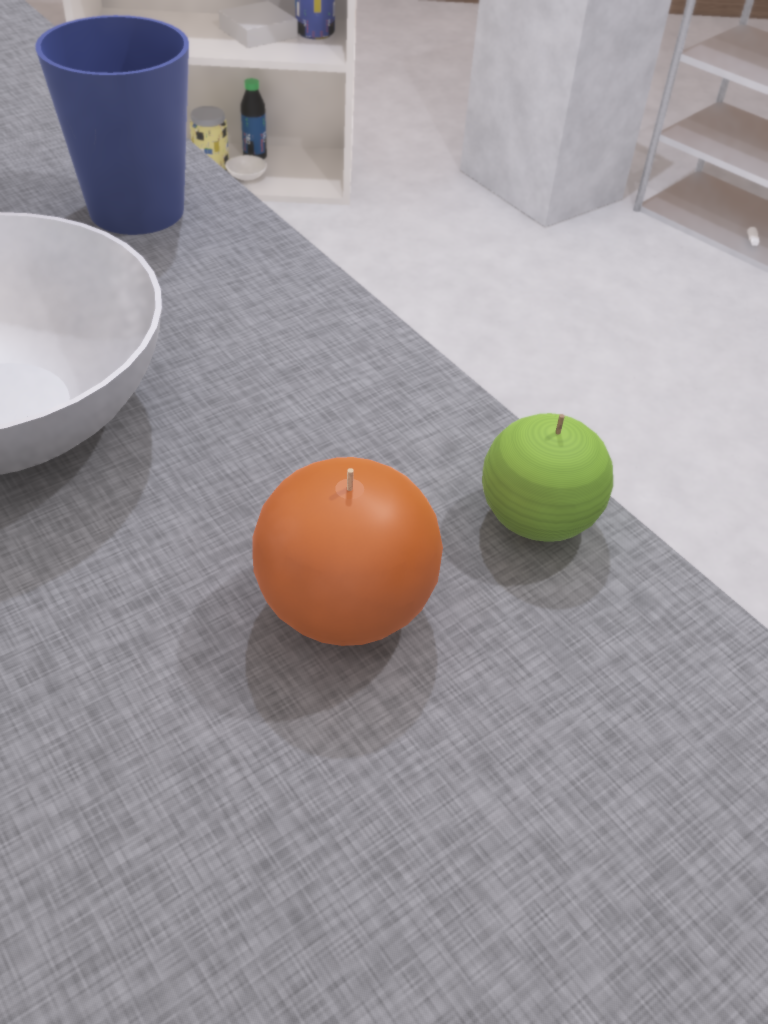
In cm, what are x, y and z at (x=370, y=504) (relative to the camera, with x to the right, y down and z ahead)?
(-0.5, -0.3, 39.0)

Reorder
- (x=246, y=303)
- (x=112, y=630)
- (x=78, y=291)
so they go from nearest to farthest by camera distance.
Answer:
1. (x=112, y=630)
2. (x=78, y=291)
3. (x=246, y=303)

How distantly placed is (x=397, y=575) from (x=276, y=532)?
51mm

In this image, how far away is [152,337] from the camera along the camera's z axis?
0.47m

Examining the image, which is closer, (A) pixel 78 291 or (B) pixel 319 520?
(B) pixel 319 520

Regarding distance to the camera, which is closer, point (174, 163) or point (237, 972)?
point (237, 972)

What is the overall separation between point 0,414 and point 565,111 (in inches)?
63.38

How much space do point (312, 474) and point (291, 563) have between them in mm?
40

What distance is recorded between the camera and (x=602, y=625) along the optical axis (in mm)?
447

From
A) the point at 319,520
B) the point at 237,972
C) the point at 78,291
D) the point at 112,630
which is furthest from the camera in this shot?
the point at 78,291

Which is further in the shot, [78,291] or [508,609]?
[78,291]

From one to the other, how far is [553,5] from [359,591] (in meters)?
1.72

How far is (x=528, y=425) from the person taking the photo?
1.497ft

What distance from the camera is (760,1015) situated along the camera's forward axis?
33.5cm

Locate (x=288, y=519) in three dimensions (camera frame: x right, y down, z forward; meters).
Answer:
(-0.038, 0.003, 0.391)

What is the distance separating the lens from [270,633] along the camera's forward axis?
1.426ft

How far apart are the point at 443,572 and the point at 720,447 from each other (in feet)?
4.08

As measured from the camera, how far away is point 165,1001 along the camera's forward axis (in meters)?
0.33

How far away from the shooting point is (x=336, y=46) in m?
1.91

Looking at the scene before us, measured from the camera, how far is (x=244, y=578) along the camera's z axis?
0.46 meters

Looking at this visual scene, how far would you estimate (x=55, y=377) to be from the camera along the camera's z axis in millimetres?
541

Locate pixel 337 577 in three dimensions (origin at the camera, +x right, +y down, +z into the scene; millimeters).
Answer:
(-18, 25, 382)

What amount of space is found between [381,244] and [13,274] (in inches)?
58.04
